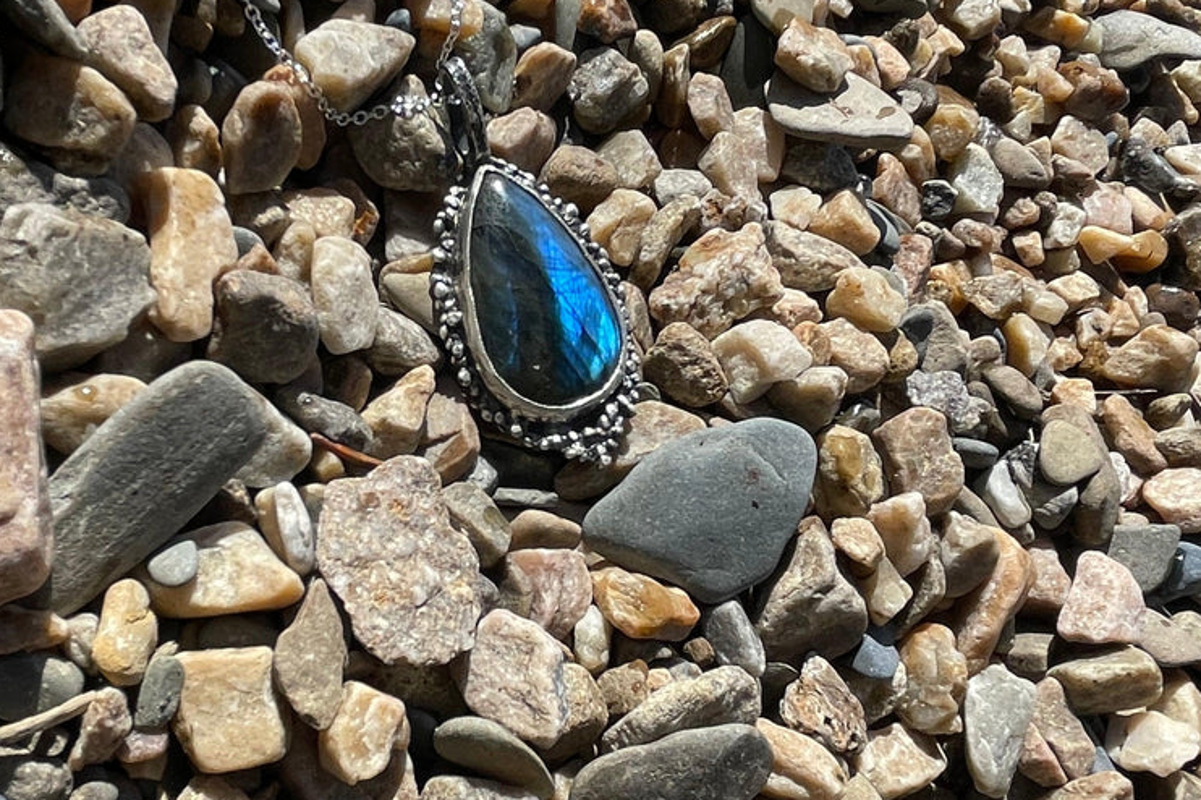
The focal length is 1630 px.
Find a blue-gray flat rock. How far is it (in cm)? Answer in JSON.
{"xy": [148, 475], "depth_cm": 17.9}
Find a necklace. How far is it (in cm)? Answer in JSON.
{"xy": [483, 222], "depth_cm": 21.8}
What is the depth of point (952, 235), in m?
0.269
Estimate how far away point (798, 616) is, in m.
0.216
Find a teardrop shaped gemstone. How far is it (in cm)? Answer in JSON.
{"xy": [534, 302], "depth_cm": 21.9}
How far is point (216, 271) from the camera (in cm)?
19.3
